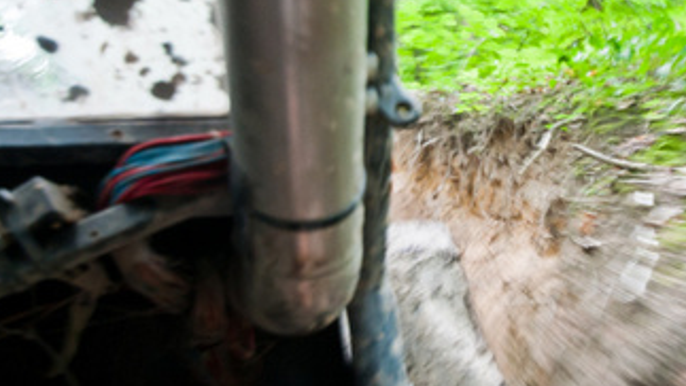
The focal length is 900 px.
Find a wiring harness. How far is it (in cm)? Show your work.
Location: (168, 168)
Edges: (100, 187), (226, 151)
Size in the image = sqrt((226 - 100)**2 + (187 - 151)**2) = 131 px
Actual size ~ 10.5 cm
Distance = focal length * actual size / size in the image = 900 * 10.5 / 131 = 72.1 cm
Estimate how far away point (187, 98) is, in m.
0.829
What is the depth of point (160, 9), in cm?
82.7
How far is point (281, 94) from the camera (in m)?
0.587
